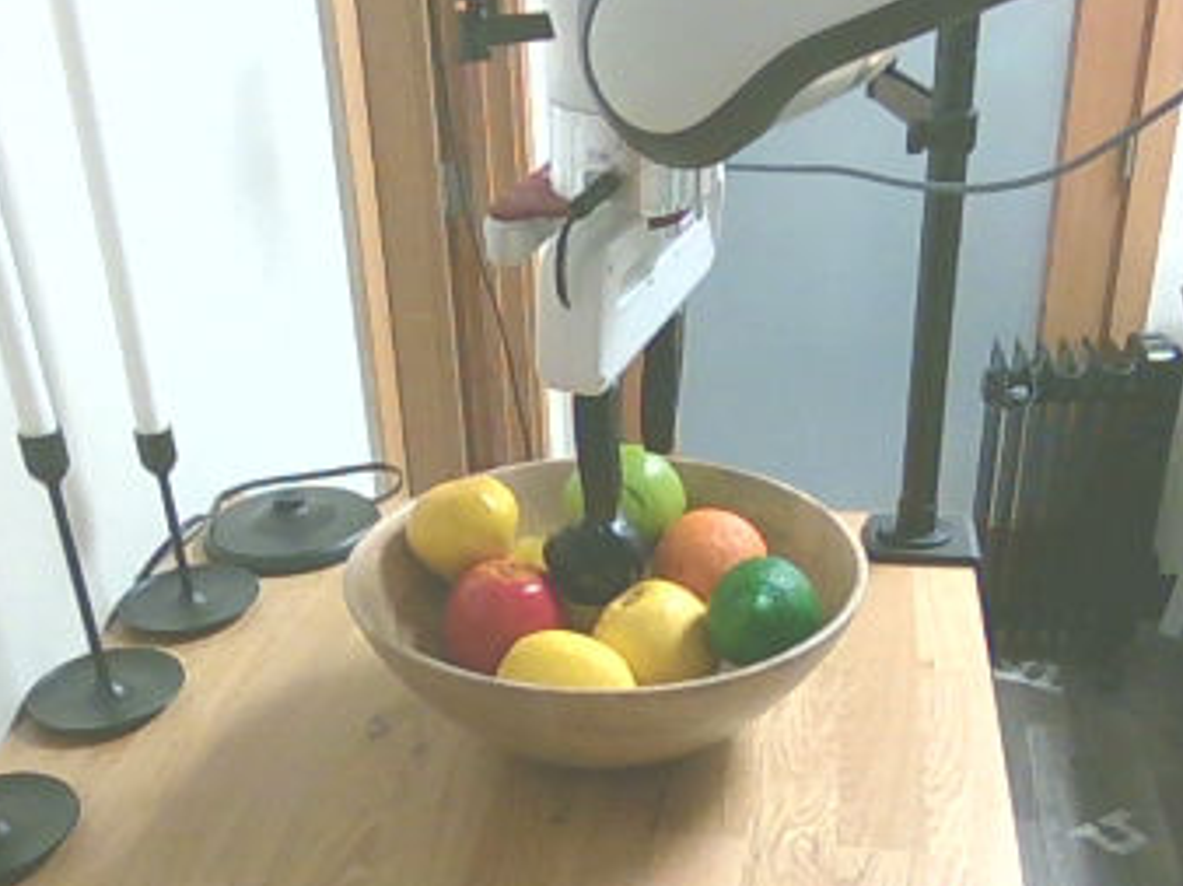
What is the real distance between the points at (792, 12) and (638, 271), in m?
0.21
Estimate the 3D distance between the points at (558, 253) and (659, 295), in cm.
10.8
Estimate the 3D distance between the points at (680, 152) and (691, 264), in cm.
21.7
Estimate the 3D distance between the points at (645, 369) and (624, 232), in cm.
16.1
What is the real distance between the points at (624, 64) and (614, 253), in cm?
12.5
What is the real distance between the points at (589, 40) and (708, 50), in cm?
5.6
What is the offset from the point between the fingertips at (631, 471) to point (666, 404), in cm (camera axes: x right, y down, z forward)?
2.2, -4.2, 1.2
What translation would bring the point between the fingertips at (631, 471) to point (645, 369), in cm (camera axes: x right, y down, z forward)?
0.9, -6.2, 0.5
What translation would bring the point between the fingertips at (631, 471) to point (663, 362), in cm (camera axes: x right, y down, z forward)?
1.9, -6.4, -0.3
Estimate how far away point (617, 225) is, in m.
0.67
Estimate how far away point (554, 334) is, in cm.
68.2
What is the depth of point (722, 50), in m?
0.53
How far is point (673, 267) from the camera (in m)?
0.76
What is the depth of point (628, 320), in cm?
70.7
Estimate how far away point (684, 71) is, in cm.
53.9
